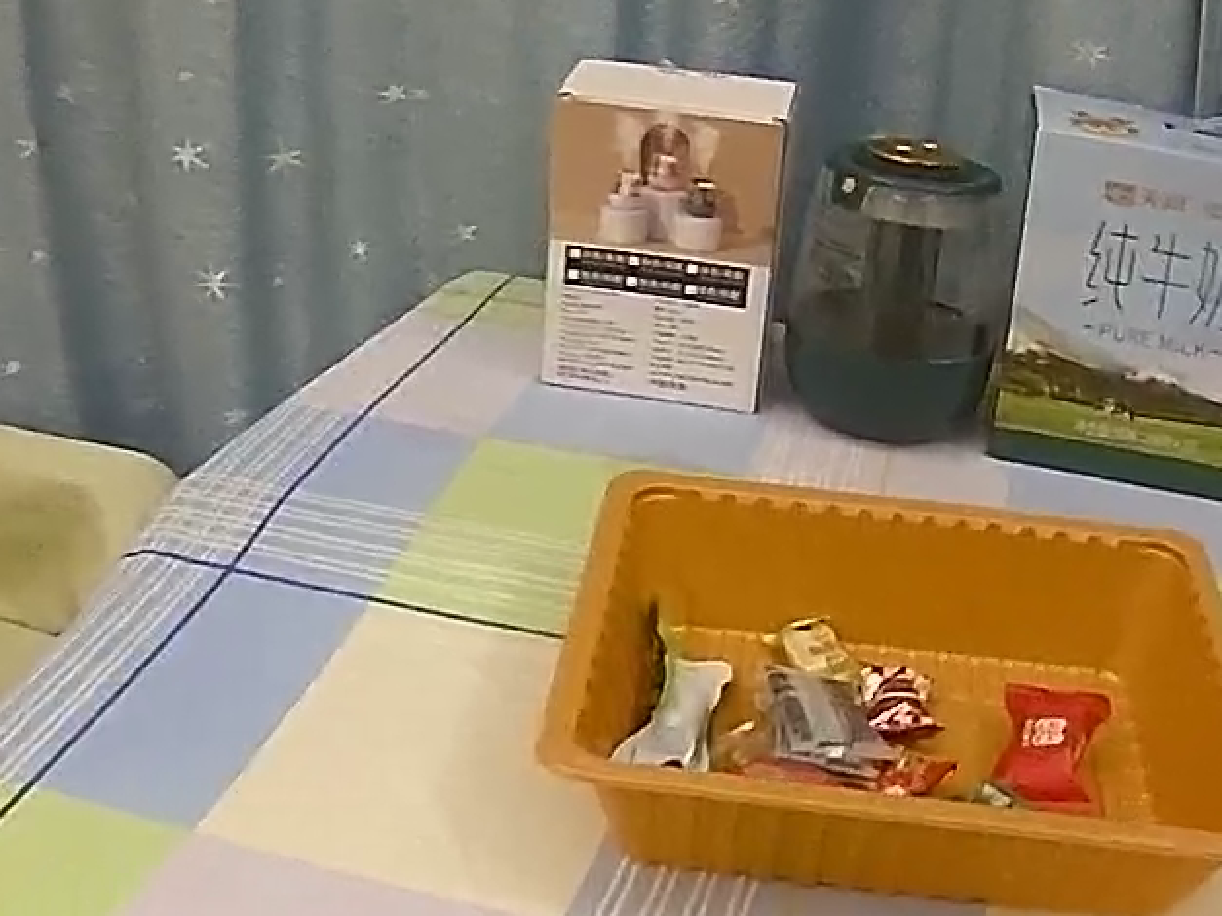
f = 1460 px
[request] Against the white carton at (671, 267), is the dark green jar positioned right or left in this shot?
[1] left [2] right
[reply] [2]
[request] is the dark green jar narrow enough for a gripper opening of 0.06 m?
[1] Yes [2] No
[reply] [2]
